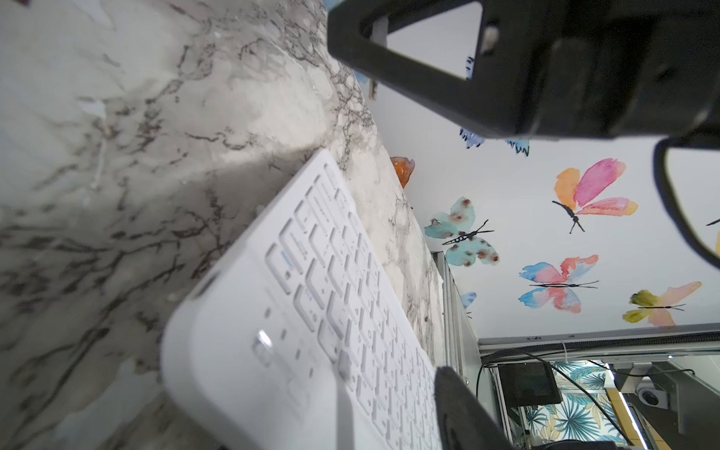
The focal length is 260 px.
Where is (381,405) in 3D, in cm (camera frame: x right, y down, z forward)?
(1.1, 9.0, 13.6)

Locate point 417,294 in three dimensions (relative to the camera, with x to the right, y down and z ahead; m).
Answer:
(0.068, 0.077, 0.301)

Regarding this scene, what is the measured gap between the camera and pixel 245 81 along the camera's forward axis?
0.428ft

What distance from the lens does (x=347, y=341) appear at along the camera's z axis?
0.122 m

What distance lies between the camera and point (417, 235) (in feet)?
1.211

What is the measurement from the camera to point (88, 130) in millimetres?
71

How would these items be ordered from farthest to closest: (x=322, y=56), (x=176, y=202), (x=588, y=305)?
(x=588, y=305) > (x=322, y=56) > (x=176, y=202)

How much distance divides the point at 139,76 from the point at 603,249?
0.597m

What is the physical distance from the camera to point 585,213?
0.399m

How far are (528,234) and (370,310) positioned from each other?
0.400m

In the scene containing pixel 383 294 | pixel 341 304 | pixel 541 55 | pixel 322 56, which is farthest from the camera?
pixel 322 56

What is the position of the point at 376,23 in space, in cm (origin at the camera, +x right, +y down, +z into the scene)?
(0.6, -6.7, 9.4)

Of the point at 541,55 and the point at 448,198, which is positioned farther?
the point at 448,198

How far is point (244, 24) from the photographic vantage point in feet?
0.460

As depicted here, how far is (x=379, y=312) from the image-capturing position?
173 mm

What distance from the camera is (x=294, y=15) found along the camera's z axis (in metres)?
0.194

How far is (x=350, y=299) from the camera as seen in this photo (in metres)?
0.138

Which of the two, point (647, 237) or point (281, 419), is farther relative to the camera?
point (647, 237)

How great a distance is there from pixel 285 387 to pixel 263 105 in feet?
0.408

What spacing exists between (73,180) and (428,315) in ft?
1.051

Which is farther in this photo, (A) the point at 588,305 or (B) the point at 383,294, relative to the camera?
(A) the point at 588,305

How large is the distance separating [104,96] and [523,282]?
0.600 m

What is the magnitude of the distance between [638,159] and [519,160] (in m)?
0.146
